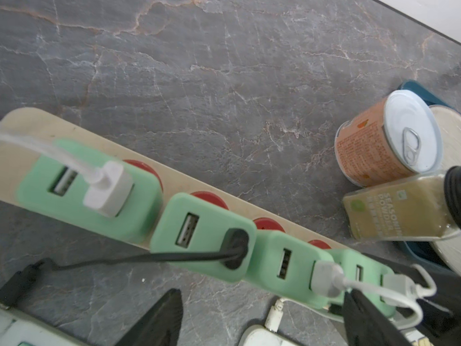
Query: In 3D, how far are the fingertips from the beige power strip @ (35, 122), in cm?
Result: About 14.4 cm.
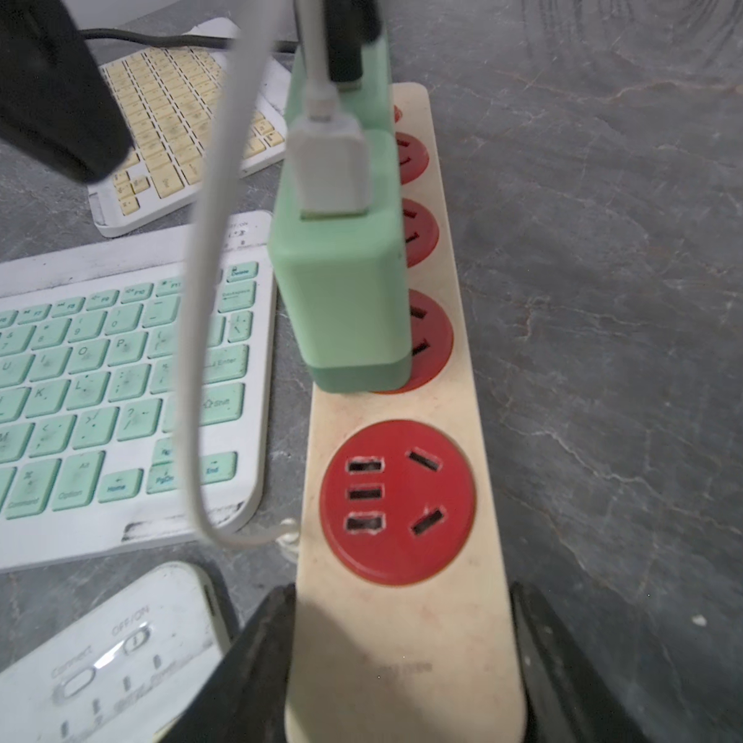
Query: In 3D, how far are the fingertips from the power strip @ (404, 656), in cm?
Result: About 1.4 cm.
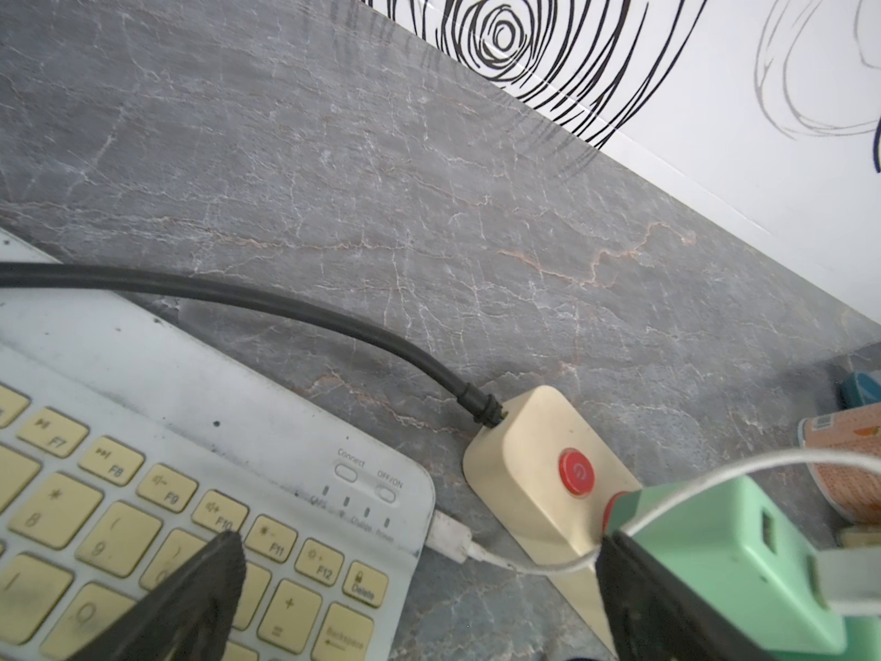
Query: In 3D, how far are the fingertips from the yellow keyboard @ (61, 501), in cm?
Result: About 9.8 cm.
